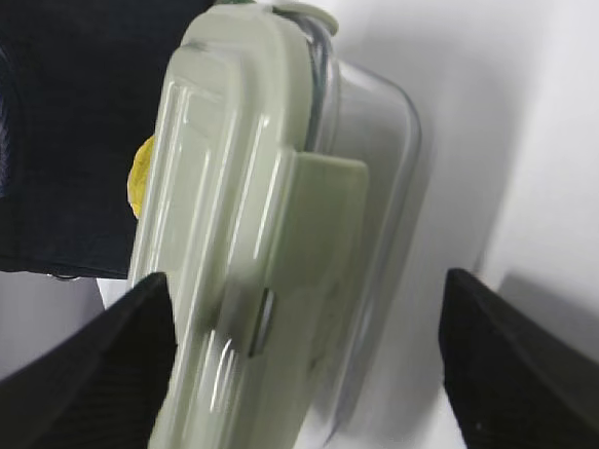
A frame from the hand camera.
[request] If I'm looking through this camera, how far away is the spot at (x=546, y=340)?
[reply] roughly 3.4 inches
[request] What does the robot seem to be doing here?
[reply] Reaching for or gripping an object
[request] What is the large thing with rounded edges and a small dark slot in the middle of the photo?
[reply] A pale green plastic case or container
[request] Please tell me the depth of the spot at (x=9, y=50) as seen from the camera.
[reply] roughly 11.1 inches
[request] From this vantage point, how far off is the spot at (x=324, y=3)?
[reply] roughly 8.1 inches
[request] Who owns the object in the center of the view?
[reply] Can't tell from the photo
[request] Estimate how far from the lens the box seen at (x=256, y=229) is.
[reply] roughly 4.7 inches
